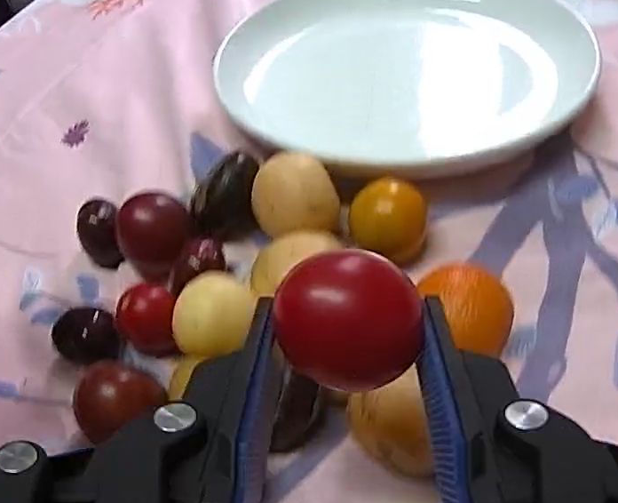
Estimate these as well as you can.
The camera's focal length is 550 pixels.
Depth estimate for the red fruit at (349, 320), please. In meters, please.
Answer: Approximately 0.104 m.
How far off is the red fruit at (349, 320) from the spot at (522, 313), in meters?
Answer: Approximately 0.147 m.
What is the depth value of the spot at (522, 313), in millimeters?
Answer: 224 mm.
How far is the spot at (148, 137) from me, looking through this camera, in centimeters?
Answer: 35.8 cm or so.
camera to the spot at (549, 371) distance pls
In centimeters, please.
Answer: Around 20.3 cm.
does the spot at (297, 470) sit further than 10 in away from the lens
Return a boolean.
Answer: False
